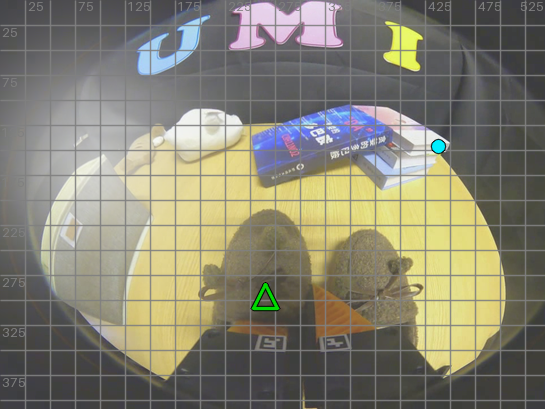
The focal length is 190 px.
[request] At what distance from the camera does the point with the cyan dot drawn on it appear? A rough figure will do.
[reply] 26 cm
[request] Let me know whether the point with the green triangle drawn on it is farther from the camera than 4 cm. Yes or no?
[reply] yes
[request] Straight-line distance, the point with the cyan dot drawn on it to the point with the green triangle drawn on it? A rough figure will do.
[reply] 44 cm
